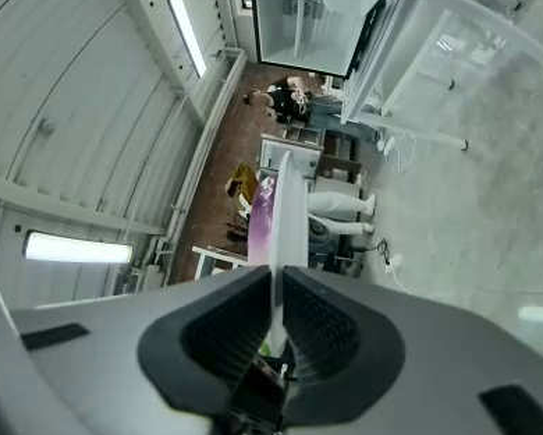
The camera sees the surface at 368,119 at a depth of 95.6 centimetres.
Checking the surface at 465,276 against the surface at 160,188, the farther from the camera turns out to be the surface at 160,188.
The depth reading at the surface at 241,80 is 375.6 centimetres.
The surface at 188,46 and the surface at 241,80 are 206.6 centimetres apart.
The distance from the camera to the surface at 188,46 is 190.7 centimetres.
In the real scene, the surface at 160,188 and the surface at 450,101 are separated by 361.8 centimetres, point to point.
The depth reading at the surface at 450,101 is 101.3 centimetres.
